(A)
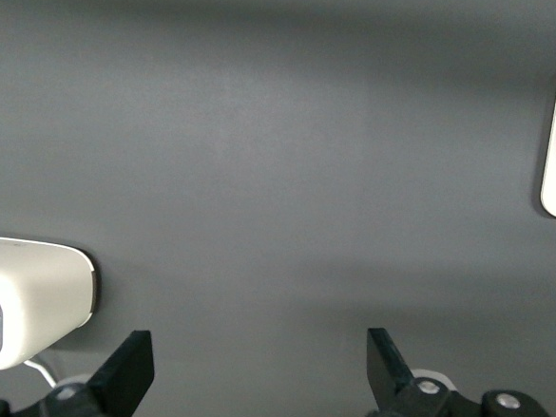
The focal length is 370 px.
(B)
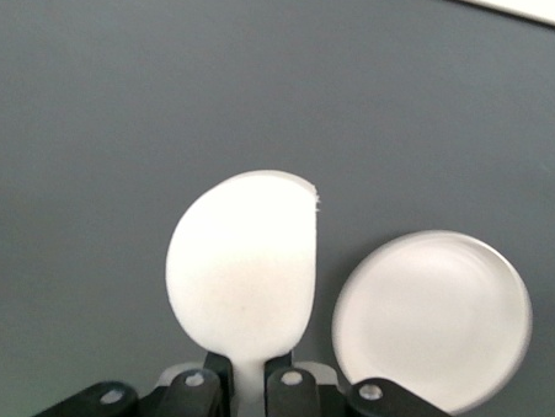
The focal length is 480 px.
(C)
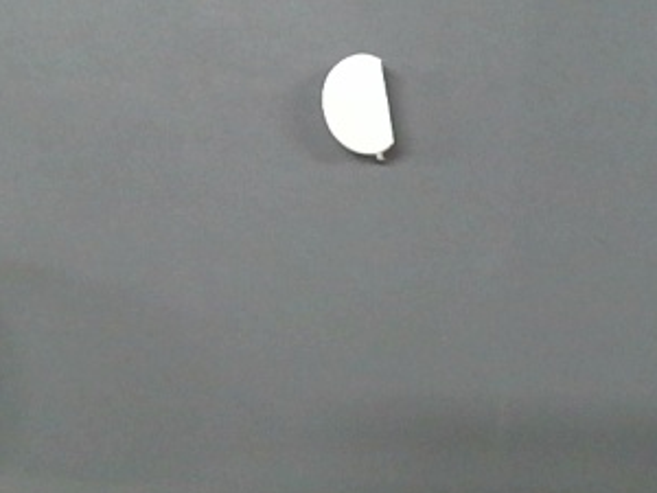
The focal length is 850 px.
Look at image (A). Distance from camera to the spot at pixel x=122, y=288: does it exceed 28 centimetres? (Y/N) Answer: Y.
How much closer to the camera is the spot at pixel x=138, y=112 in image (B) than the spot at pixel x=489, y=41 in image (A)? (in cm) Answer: 8.0 centimetres.
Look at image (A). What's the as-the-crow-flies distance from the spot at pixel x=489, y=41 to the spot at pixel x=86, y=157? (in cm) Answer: Approximately 63.2 centimetres.
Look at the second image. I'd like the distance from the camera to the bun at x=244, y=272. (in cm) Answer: Approximately 14.9 centimetres.
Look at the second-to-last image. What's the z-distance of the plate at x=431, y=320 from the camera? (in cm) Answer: Approximately 50.3 centimetres.
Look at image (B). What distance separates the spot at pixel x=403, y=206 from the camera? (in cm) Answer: Approximately 48.1 centimetres.
